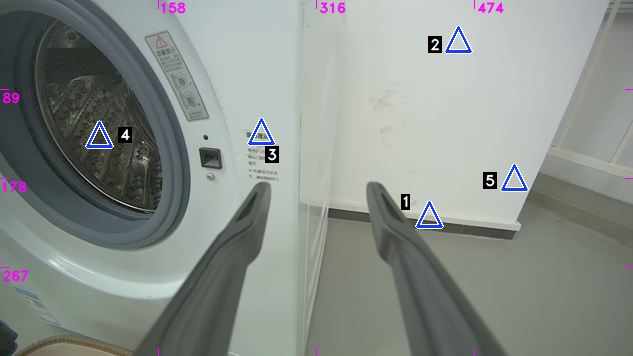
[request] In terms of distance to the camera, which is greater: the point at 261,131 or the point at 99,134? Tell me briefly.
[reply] That's the point at 99,134.
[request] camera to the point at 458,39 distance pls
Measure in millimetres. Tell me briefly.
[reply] Around 682 mm.
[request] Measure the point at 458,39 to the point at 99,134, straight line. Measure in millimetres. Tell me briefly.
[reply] Roughly 988 mm in a straight line.
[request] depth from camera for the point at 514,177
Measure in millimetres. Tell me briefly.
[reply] That's 815 mm.
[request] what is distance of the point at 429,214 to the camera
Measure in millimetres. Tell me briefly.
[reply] It's roughly 916 mm from the lens.
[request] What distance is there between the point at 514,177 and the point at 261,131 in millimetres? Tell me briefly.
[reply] Close to 943 mm.
